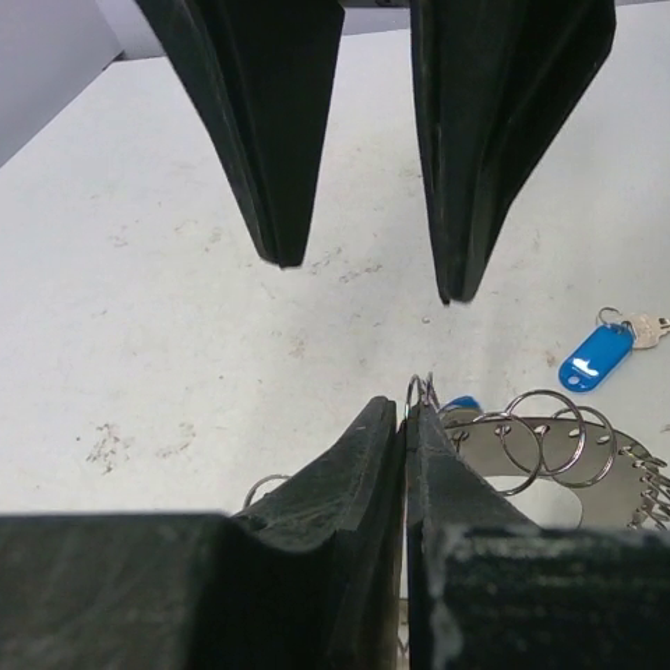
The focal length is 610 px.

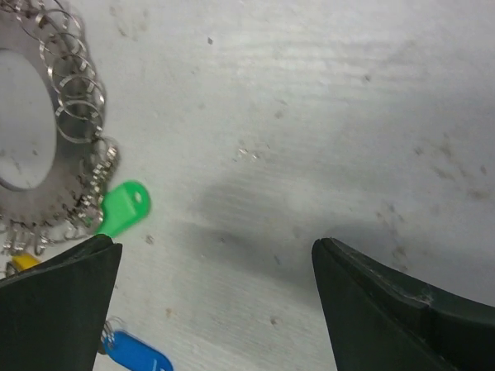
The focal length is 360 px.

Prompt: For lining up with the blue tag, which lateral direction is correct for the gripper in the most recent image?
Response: left

